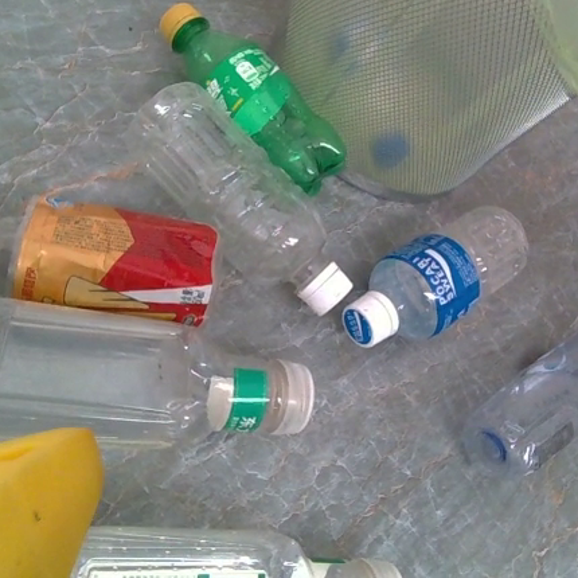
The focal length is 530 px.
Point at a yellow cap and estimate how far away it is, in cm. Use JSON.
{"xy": [178, 22], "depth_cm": 36.5}
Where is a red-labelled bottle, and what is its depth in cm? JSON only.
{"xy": [101, 262], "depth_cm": 25.2}
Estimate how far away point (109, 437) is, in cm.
22.9
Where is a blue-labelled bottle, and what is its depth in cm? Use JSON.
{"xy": [442, 276], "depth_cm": 33.8}
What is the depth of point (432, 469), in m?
0.345
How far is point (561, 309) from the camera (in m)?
0.475
